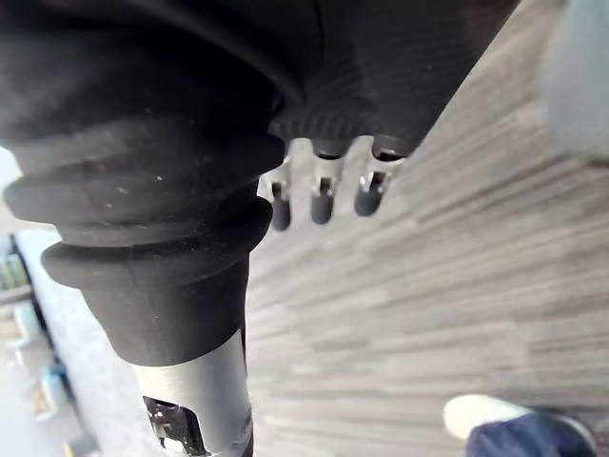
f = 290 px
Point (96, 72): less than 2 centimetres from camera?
Nope
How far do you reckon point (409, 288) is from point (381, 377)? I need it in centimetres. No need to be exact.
28 centimetres
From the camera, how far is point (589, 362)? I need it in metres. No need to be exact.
0.44 metres
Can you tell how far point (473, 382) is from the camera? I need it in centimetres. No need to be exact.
58 centimetres
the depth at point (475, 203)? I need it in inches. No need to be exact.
19 inches
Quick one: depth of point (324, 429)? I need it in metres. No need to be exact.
0.96 metres
